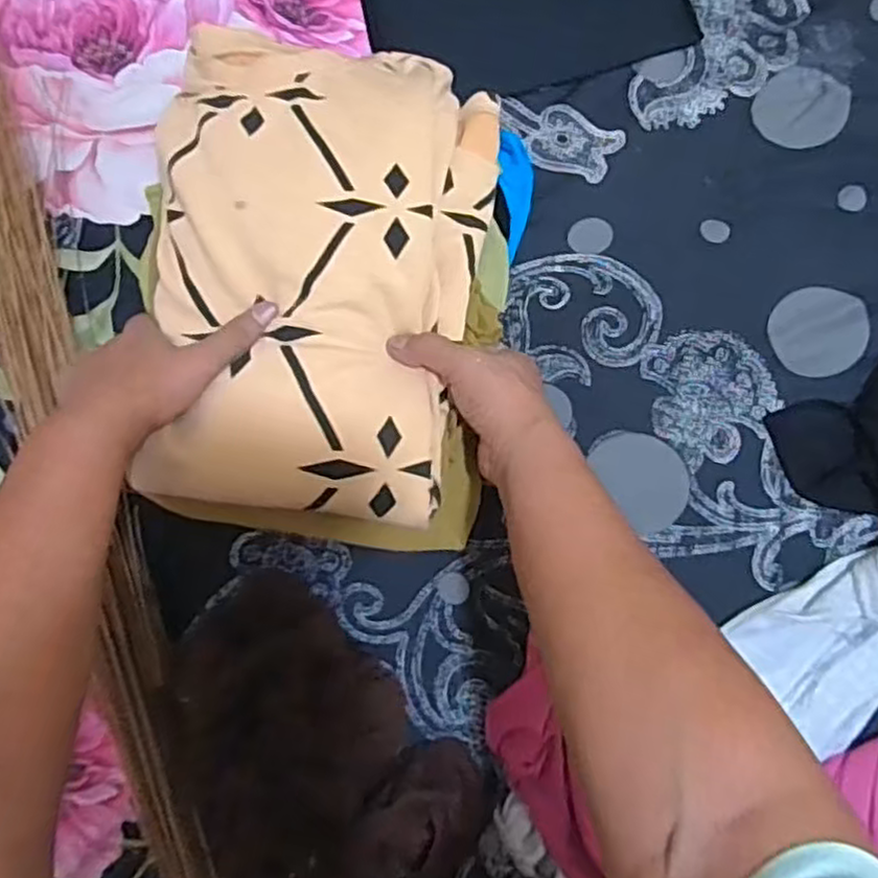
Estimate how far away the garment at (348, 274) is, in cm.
49.0
